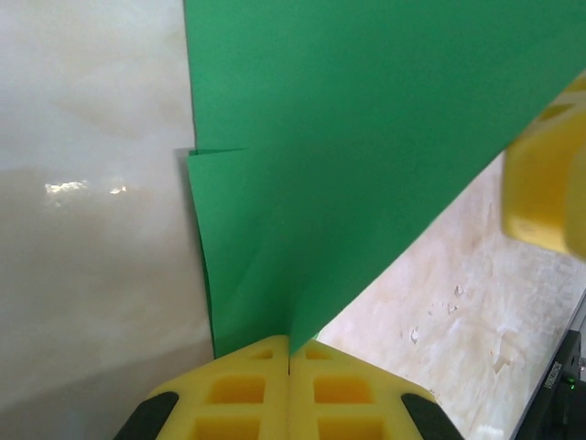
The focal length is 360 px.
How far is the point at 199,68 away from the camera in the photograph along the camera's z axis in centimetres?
8.0

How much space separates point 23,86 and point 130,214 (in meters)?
0.028

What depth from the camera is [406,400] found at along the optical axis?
6.1cm

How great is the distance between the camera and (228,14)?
0.081 meters

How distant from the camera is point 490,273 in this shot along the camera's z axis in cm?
21.6

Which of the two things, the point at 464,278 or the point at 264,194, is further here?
the point at 464,278

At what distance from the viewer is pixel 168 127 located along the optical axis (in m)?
0.078

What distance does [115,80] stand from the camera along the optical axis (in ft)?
0.230

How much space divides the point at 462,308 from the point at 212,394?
163mm

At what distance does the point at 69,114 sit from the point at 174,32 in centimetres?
2.9

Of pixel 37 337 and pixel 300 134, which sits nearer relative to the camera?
pixel 37 337

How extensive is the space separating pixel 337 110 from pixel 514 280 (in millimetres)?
228

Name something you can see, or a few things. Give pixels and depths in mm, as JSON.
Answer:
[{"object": "paper", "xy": [366, 137], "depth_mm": 93}]

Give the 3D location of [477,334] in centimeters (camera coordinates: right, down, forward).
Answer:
(11.0, 6.4, 20.7)

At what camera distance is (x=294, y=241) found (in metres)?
0.090

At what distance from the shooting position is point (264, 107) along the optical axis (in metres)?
0.085

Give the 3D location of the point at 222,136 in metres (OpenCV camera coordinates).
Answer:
(-0.015, -0.020, 0.083)

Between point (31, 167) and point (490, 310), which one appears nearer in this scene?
point (31, 167)
